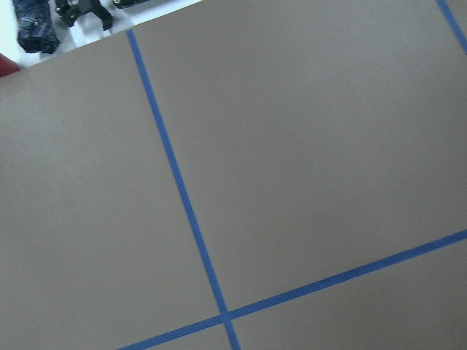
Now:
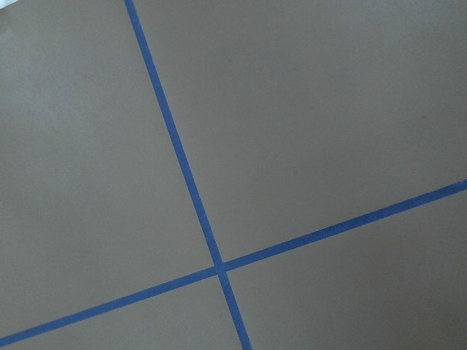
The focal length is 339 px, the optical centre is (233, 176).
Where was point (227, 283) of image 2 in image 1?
[232, 331]
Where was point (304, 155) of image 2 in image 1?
[302, 213]
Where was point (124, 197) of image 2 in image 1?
[135, 248]
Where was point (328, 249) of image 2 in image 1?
[324, 299]
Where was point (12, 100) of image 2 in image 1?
[30, 153]
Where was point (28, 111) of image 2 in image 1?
[46, 165]
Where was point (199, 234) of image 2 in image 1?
[205, 284]
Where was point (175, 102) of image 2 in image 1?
[185, 161]
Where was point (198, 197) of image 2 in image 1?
[205, 249]
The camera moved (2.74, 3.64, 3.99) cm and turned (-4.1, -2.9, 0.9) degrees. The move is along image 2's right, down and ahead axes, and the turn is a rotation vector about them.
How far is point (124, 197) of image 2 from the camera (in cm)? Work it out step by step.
Same point in image 1: (135, 248)
Lens distortion: small
Corrected for the turn = (135, 248) rotated by (4.1, 2.9, -0.9) degrees = (155, 224)
Shift in x = 155 − 124 = 31 px
Pixels from centre = 155 − 233 = -78 px
Depth = (focal length × move right − pixels from centre × move ahead) / shift = (339 × 2.74 − (-78) × 3.99) / 31 = (928.86 − (-311.22)) / 31 = 1240.08 / 31 = 40.0 cm
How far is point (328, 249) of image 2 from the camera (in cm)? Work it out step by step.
Same point in image 1: (324, 299)
Lens distortion: small
Corrected for the turn = (324, 299) rotated by (4.1, 2.9, -0.9) degrees = (342, 272)
Shift in y = 272 − 249 = 23 px
Pixels from centre = 272 − 176 = 96 px
Depth = (focal length × move down − pixels from centre × move ahead) / shift = (339 × 3.64 − 96 × 3.99) / 23 = (1233.96 − 383.04) / 23 = 850.92 / 23 = 37.0 cm
